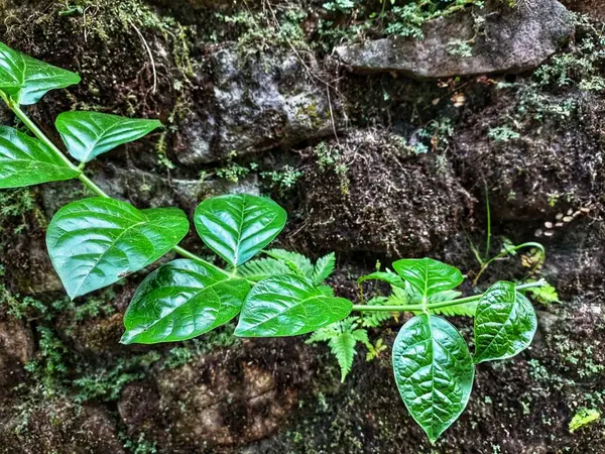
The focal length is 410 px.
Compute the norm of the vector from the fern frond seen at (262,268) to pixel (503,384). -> 21.9cm.
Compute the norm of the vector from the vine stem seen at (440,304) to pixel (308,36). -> 26.0cm.
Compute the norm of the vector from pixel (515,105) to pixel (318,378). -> 29.4cm.
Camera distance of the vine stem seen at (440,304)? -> 26.2cm.
